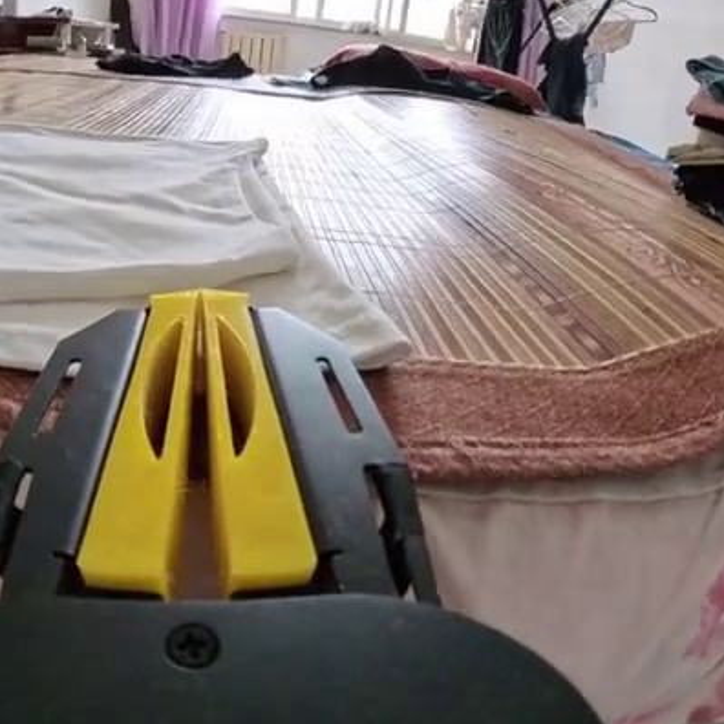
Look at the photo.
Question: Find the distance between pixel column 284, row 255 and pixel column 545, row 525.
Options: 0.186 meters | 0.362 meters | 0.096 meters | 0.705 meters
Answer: 0.186 meters

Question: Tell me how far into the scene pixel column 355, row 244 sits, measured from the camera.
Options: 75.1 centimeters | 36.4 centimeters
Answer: 36.4 centimeters

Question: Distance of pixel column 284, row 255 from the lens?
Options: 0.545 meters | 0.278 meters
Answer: 0.278 meters

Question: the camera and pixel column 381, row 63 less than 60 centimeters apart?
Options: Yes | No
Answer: No

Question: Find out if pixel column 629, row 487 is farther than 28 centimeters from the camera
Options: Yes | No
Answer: No

